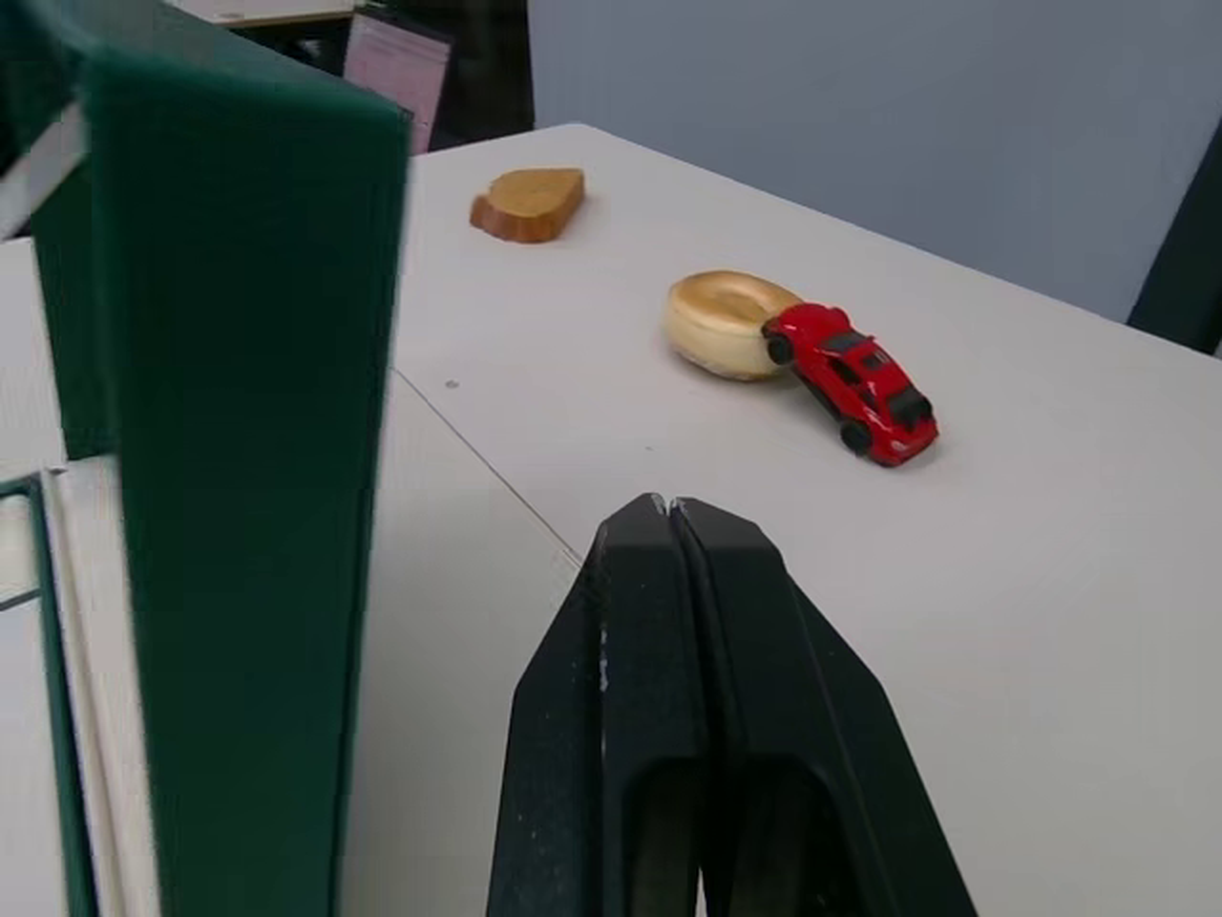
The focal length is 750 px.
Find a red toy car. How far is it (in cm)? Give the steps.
Location: (850, 373)
Edge pixels: (788, 309), (913, 453)
Size in the image = √((913 - 788)² + (453 - 309)²) = 191 px
True size ≈ 9.0 cm
Distance = focal length · true size / size in the image = 750 · 9.0 / 191 = 35.3 cm
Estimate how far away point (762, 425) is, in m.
0.37
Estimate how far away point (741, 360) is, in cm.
37.9
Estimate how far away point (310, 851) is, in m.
0.11
